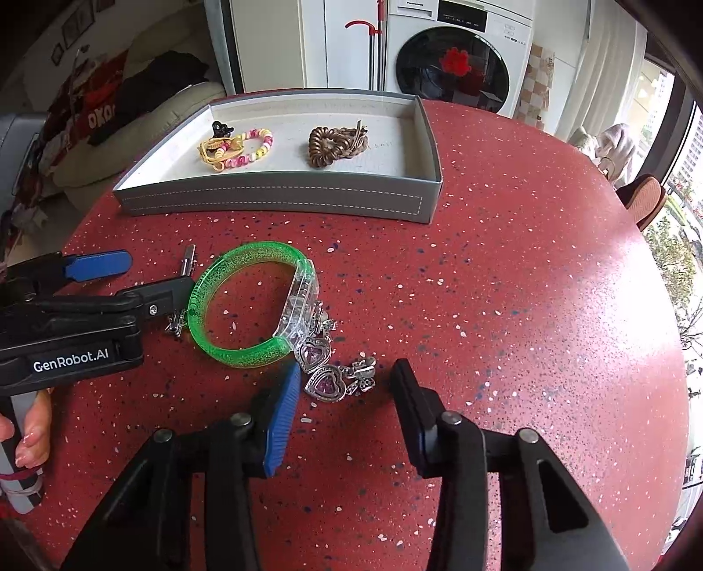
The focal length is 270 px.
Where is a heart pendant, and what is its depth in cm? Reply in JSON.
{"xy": [325, 385], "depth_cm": 12.2}
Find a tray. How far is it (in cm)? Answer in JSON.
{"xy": [394, 179], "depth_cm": 14.9}
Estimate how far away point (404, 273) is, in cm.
15.6
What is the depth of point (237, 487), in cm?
4.9
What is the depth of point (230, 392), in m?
0.12
